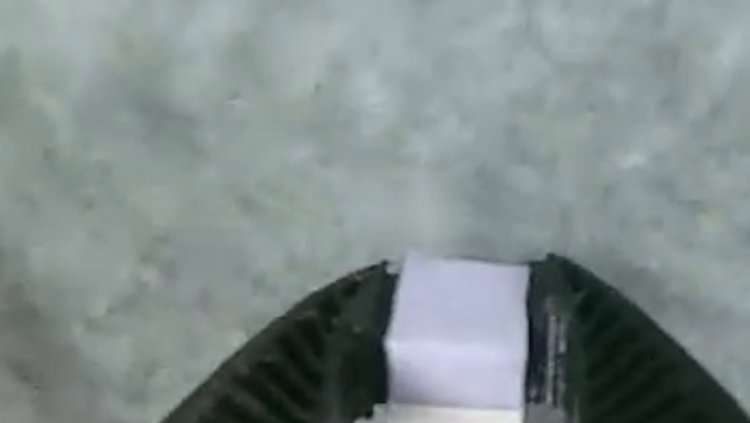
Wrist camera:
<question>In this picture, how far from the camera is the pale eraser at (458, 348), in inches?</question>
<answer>4.6 in</answer>
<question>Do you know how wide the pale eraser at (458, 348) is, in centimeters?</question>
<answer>1.7 cm</answer>
